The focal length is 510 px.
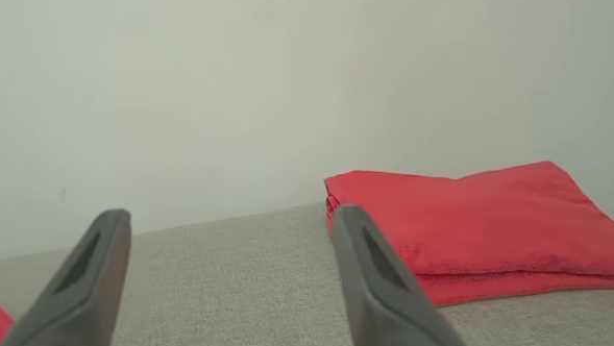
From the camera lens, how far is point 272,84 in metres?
0.599

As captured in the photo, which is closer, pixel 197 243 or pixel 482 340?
pixel 482 340

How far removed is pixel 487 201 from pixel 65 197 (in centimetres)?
46.2

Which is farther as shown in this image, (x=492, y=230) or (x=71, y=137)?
(x=71, y=137)

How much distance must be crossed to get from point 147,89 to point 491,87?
0.414m

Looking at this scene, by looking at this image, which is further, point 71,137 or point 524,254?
point 71,137

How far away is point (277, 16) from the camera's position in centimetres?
57.9

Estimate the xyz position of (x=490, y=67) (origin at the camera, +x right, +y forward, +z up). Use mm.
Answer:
(220, 651, 127)

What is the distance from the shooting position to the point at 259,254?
1.303 feet

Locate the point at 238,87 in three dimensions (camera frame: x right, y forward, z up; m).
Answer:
(-0.079, 0.591, 0.100)

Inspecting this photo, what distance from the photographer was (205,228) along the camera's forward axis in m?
0.467

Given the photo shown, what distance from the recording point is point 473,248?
1.100 feet

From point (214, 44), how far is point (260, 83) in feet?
0.223

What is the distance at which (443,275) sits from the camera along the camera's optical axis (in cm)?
32.8

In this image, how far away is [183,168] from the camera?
605 millimetres

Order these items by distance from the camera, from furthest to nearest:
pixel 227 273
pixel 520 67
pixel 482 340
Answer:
pixel 520 67, pixel 227 273, pixel 482 340

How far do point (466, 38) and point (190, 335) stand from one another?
492 millimetres

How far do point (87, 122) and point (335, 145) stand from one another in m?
0.294

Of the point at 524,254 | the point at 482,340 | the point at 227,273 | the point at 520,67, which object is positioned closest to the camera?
the point at 482,340

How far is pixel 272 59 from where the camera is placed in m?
0.591

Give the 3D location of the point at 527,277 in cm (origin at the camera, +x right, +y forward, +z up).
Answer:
(14.0, 33.6, -6.7)

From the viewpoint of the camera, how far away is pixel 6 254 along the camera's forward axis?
58.5 cm

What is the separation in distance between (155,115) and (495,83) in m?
0.413
